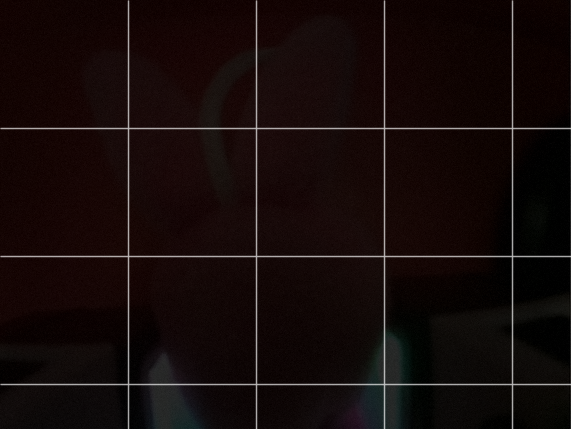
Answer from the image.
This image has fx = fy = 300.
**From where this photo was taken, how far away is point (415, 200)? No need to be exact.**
8 cm

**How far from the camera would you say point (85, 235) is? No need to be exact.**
8 cm

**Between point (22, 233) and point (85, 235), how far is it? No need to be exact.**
2 cm

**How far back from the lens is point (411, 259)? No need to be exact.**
8 cm

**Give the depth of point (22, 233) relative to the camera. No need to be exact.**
8 cm

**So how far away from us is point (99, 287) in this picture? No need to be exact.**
8 cm

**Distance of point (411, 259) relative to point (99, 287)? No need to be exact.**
9 cm

